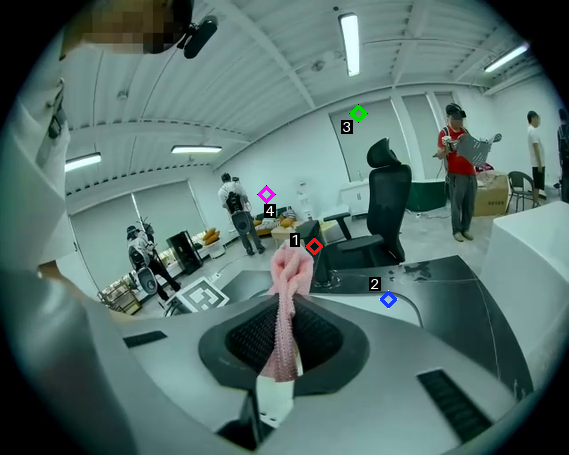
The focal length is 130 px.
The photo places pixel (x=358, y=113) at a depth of 2.31 metres.
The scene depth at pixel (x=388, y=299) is 0.24 metres.
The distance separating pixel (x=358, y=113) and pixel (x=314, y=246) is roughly 3.68 metres.
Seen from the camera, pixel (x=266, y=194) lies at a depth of 3.70 metres.
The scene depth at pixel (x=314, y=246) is 0.32 metres.
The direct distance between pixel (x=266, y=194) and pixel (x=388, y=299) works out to 3.72 metres.
